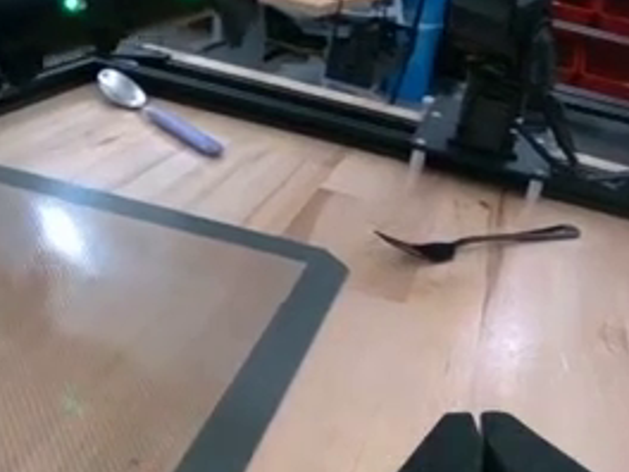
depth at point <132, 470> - 30 centimeters.
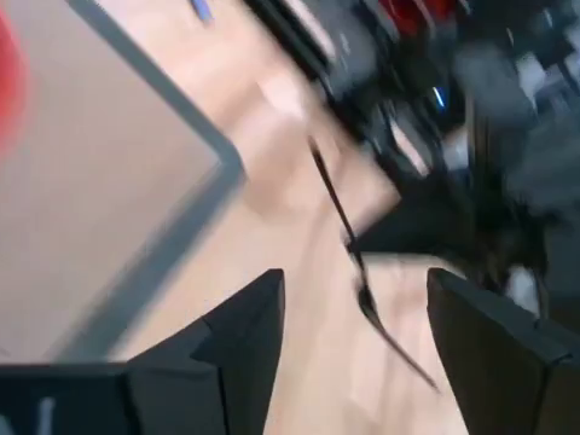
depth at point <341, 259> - 40 centimeters.
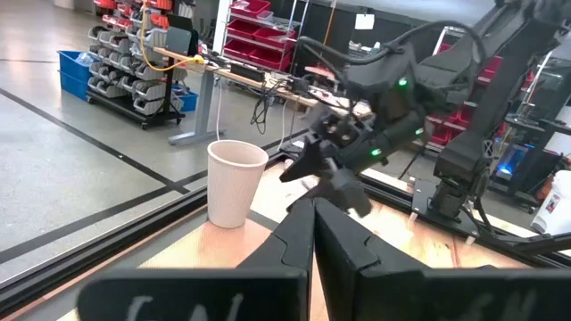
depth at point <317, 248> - 9 centimeters.
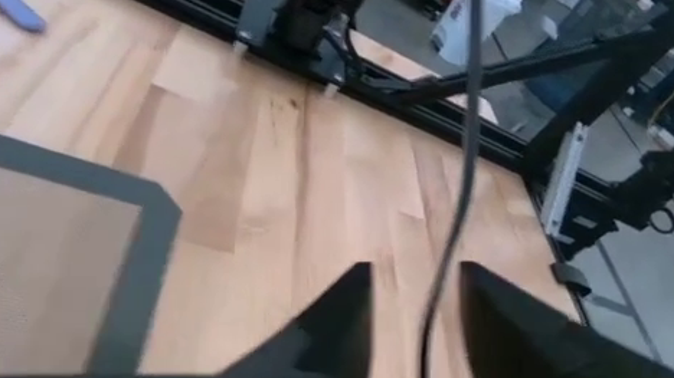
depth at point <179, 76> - 43 centimeters.
